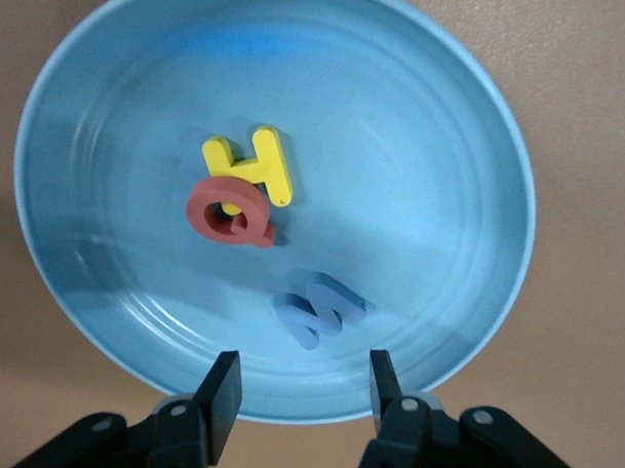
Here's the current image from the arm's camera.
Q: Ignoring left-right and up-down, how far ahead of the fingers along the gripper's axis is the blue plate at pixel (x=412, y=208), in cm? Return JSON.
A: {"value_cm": 1.0}
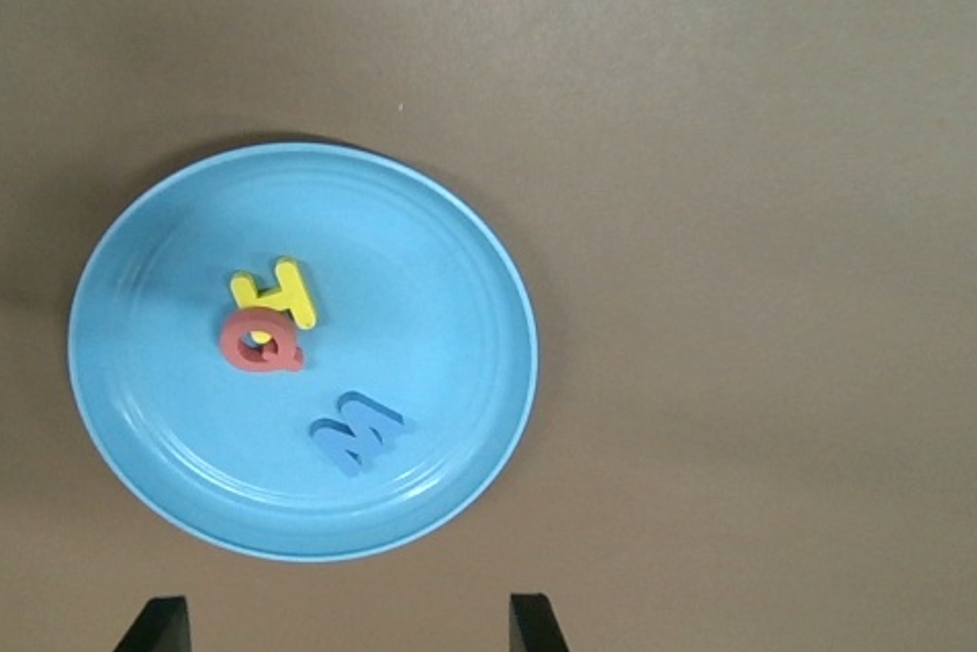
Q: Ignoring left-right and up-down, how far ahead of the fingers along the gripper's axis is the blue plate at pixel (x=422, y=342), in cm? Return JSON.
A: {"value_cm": 19.6}
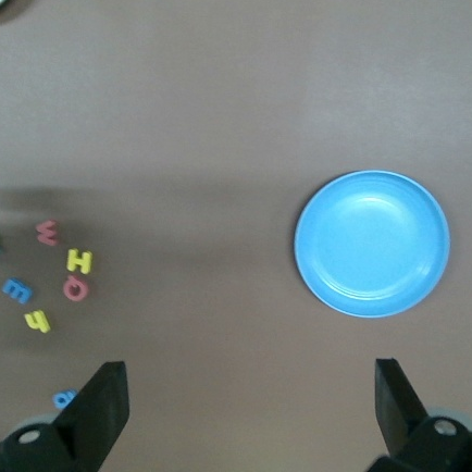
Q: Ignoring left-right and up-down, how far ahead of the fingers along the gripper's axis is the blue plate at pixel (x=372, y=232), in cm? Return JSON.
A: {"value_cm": 40.0}
